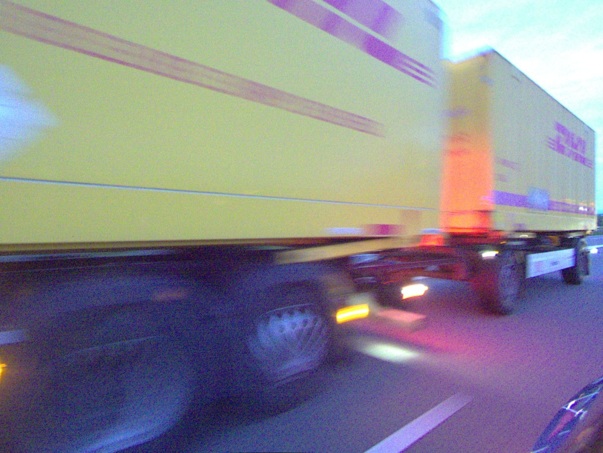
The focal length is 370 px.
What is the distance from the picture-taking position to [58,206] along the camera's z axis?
67.7 inches

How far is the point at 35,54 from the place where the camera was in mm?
1648

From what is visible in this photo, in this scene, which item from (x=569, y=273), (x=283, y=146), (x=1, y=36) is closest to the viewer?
(x=1, y=36)

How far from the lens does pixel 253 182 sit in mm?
2605

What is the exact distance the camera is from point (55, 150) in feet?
5.59

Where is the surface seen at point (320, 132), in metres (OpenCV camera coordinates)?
(0.15, -0.73, 3.04)

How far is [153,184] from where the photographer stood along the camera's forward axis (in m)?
2.07

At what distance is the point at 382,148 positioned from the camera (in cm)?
366

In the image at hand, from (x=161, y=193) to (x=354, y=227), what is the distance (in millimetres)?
1822

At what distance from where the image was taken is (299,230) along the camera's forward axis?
9.54 feet

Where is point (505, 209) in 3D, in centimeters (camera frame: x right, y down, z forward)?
(311, -26, 599)

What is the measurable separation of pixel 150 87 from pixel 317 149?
140 cm

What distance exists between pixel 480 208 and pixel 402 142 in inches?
111

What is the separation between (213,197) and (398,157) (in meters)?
2.18

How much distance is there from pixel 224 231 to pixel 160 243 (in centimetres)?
40

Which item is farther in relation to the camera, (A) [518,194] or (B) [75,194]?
(A) [518,194]

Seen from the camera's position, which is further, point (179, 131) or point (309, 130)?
point (309, 130)

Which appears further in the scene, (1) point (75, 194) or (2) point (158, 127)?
(2) point (158, 127)

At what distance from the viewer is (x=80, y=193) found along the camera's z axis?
1793 millimetres

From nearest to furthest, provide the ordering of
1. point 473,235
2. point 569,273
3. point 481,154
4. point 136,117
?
1. point 136,117
2. point 481,154
3. point 473,235
4. point 569,273

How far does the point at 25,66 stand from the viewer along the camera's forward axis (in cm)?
162

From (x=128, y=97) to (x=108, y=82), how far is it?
12 cm

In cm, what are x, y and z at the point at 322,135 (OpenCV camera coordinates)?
(16, -71, 307)
